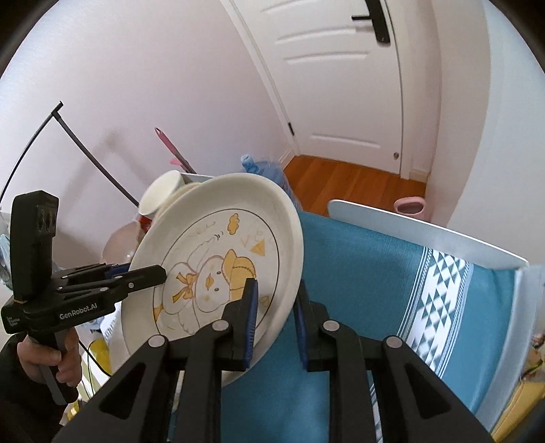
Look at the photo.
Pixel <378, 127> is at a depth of 95.2 cm.
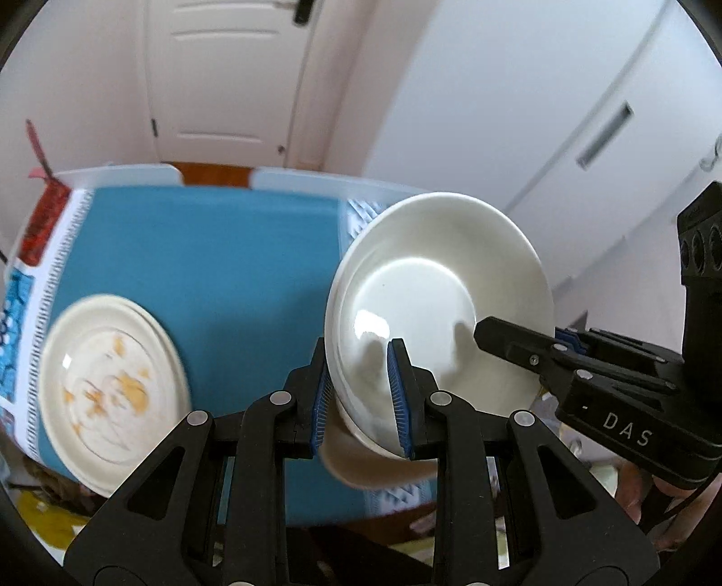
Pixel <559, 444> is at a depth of 5.2 cm.
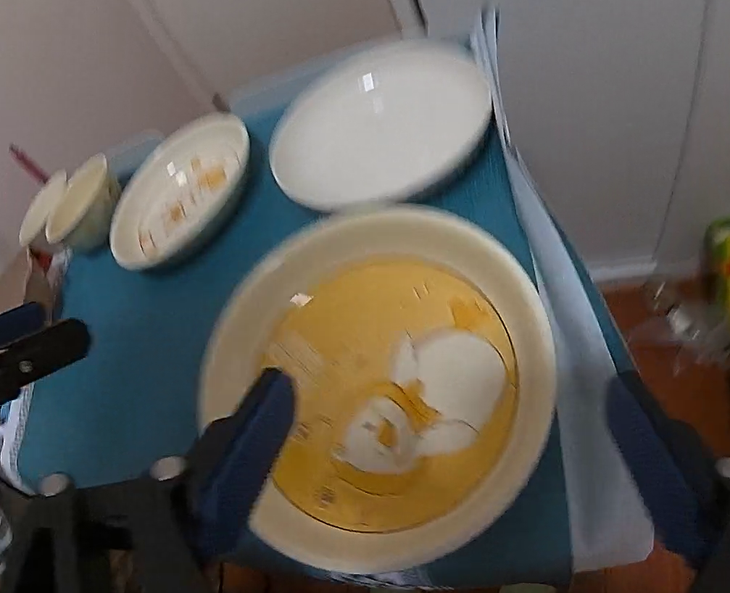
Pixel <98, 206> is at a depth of 42.0 cm.
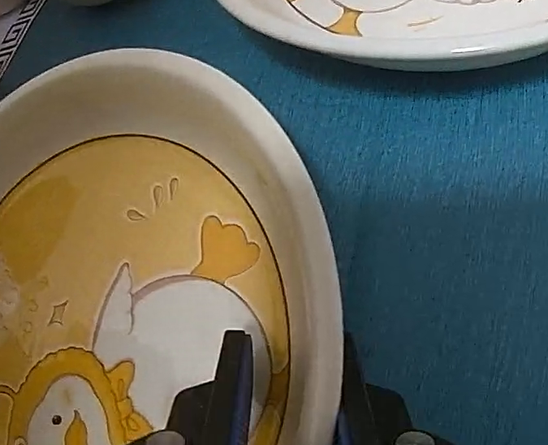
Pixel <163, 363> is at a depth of 14.0 cm.
